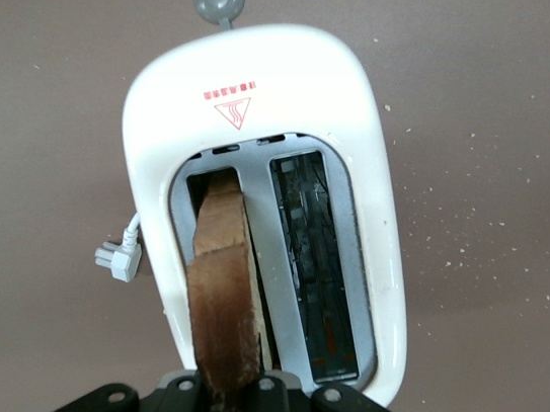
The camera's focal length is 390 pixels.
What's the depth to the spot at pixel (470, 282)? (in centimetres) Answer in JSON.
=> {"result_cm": 37.2}
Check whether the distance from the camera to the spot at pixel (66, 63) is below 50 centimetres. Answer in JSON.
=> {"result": true}
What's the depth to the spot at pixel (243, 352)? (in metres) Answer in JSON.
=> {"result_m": 0.116}
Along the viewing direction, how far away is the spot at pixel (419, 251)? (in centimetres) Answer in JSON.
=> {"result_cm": 36.6}
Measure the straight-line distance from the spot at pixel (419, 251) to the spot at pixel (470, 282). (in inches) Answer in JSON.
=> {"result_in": 2.3}
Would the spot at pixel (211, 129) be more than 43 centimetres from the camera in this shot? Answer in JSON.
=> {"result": false}
